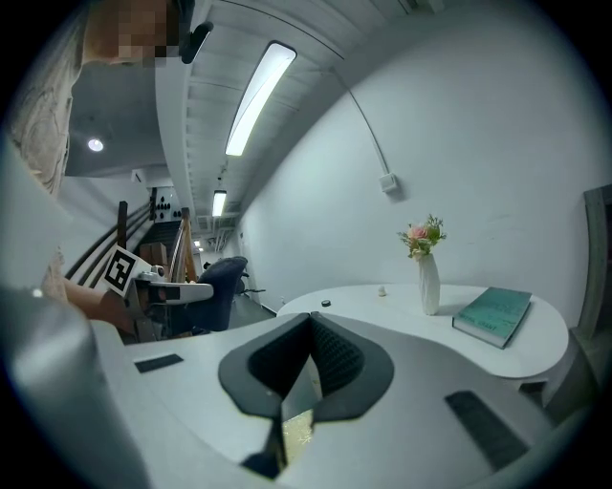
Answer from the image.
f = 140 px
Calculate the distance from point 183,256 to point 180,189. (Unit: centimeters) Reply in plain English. A straight line from point 183,256 to point 180,189 would be 113.5 centimeters long.
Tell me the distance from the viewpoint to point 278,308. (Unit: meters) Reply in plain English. Measured from the camera, point 278,308 is 2.253 meters away.
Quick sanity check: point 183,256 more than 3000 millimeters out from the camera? Nope.
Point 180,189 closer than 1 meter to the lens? Nope.
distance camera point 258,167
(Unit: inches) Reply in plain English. The depth of point 258,167 is 88.1 inches.
